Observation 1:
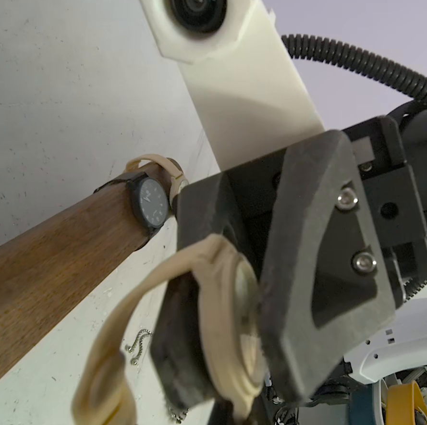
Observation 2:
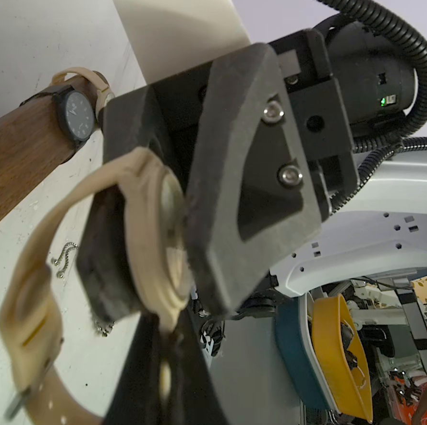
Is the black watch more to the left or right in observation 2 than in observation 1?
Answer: left
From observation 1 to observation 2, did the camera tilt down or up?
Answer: down
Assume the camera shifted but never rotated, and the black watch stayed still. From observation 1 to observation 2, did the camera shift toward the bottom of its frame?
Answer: yes
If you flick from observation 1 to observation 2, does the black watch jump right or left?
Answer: left
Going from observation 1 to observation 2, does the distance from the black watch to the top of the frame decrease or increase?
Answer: decrease
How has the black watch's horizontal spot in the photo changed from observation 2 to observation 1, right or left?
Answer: right
